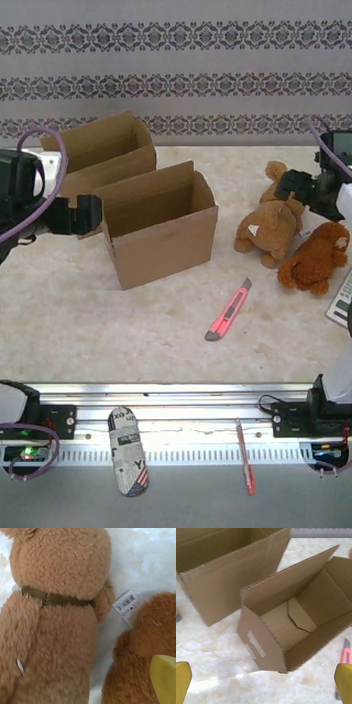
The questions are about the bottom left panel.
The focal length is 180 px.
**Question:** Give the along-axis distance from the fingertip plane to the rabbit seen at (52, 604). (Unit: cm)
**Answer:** About 7.6cm.

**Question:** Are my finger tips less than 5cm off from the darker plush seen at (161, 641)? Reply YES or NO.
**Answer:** NO

